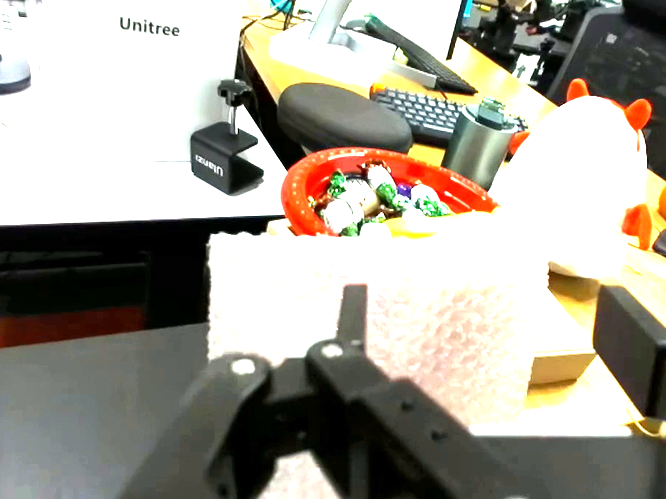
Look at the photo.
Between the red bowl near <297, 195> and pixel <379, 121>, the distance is 48.1 cm.
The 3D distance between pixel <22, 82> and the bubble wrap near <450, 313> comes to 88.0 cm.
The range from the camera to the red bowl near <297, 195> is 32.3 cm.
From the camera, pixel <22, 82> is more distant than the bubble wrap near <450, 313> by 61.3 cm.
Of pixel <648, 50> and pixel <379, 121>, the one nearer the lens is pixel <379, 121>.
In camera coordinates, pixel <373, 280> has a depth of 26.9 cm.
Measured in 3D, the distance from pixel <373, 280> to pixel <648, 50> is 154.2 cm.
